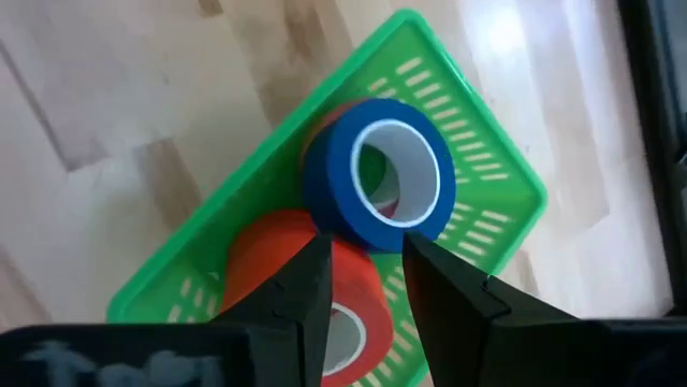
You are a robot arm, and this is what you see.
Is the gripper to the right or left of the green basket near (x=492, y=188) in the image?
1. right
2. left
2.
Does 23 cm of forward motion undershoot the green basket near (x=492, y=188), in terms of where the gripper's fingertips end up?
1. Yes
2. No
2.
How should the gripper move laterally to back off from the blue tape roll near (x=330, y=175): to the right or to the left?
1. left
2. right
2.
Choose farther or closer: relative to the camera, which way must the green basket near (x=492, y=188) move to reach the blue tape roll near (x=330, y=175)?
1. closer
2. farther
1.
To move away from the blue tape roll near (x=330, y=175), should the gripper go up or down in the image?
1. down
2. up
1.
